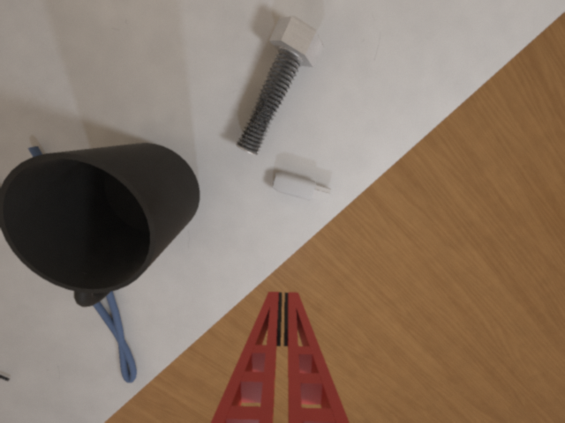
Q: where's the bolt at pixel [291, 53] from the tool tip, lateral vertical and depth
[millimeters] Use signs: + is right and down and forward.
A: +4, -115, +116
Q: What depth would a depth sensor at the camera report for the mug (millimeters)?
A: 210
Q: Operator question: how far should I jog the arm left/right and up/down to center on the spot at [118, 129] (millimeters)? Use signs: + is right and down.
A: -138, -65
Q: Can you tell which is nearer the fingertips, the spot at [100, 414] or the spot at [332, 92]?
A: spot at [332, 92]
